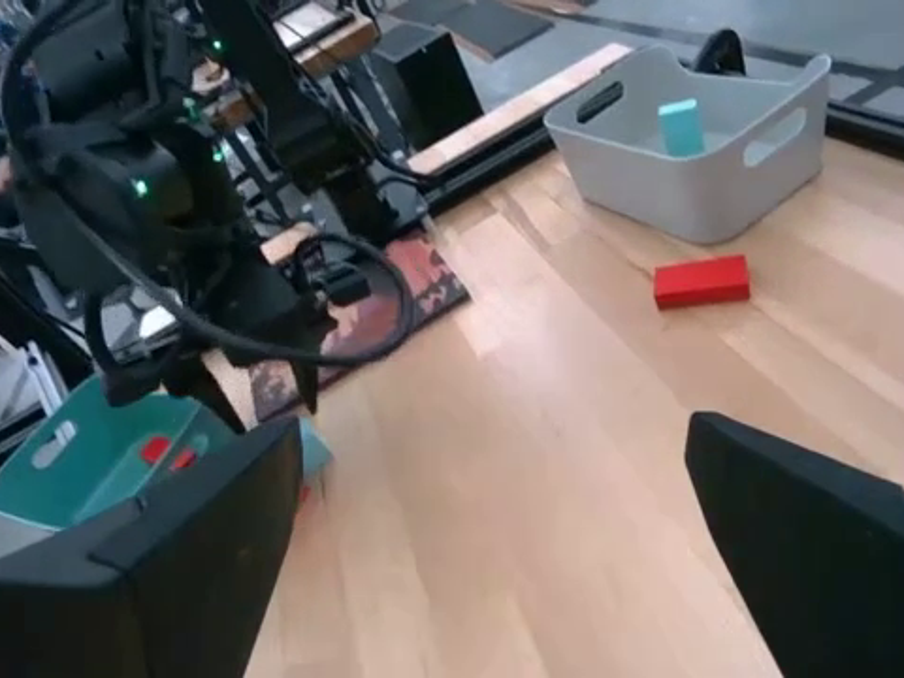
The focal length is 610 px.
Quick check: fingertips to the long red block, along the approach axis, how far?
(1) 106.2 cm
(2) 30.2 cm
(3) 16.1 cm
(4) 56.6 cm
2
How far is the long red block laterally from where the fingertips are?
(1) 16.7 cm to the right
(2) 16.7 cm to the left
1
